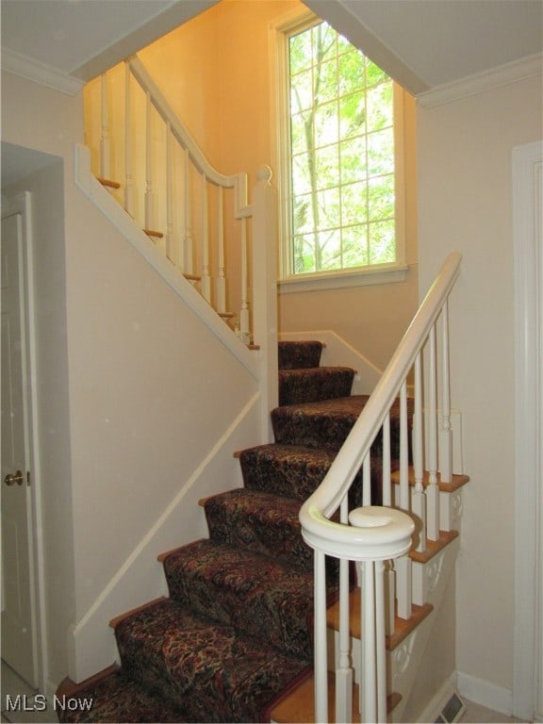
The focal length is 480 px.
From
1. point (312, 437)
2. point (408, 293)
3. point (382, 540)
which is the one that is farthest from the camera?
point (408, 293)

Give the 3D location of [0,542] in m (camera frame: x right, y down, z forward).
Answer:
(-1.23, 0.82, 2.18)

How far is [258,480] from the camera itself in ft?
8.14

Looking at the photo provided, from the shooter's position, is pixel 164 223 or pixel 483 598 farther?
pixel 164 223

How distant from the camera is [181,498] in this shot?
2336 mm

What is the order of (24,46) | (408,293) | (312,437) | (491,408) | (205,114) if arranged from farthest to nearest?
(205,114), (408,293), (312,437), (491,408), (24,46)

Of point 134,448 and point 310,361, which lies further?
point 310,361

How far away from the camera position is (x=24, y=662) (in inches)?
88.8

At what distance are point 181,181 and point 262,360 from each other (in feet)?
6.49

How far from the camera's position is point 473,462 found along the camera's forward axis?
2.04 metres

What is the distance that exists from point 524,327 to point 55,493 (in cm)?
205

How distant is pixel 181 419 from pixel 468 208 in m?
1.61

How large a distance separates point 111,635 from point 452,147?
2.54m

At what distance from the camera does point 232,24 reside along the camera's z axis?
4.25 metres

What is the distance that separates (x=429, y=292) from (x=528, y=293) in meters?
0.39

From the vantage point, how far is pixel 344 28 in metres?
1.64

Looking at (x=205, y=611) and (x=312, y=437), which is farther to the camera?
(x=312, y=437)

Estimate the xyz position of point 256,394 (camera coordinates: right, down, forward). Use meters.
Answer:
(-0.08, 0.18, 2.72)

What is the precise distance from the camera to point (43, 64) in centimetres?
180

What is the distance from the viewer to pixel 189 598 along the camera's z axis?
210 cm

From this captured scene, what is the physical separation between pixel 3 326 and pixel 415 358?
1.91 meters

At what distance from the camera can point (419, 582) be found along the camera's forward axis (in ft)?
5.91

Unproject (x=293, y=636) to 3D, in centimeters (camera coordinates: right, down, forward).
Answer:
(8, 99, 173)
